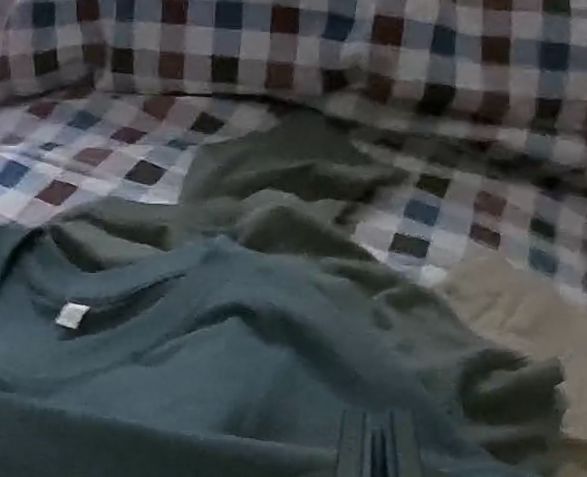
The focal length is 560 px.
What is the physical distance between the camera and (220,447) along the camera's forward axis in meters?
0.15

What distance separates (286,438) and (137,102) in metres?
0.38

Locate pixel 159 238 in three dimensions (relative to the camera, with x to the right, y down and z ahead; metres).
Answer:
(-0.081, 0.000, 0.334)

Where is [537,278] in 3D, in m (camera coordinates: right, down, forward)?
(0.173, 0.027, 0.371)

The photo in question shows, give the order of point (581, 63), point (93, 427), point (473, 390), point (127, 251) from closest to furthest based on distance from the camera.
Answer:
point (93, 427)
point (473, 390)
point (127, 251)
point (581, 63)

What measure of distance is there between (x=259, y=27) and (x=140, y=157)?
5.83 inches

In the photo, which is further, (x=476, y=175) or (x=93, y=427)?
(x=476, y=175)

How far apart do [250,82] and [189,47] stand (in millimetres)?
64

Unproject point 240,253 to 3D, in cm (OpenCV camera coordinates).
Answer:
(-2.5, 0.7, 26.2)

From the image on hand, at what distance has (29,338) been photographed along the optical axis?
267mm

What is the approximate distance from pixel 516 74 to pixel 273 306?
0.31 m

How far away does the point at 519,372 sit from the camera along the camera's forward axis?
0.24 m

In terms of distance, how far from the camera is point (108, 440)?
5.88 inches

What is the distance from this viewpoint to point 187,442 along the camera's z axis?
15.2 centimetres

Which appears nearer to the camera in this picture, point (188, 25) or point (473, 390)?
point (473, 390)

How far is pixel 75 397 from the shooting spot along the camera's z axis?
0.20 metres

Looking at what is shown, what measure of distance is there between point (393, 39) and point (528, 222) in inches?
7.27

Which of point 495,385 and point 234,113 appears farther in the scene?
point 234,113

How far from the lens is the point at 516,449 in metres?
0.23

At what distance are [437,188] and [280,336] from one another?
9.97 inches

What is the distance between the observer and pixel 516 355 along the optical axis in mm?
256

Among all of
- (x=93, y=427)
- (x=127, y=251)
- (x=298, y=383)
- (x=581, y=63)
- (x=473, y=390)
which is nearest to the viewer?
(x=93, y=427)

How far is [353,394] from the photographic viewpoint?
0.705 feet
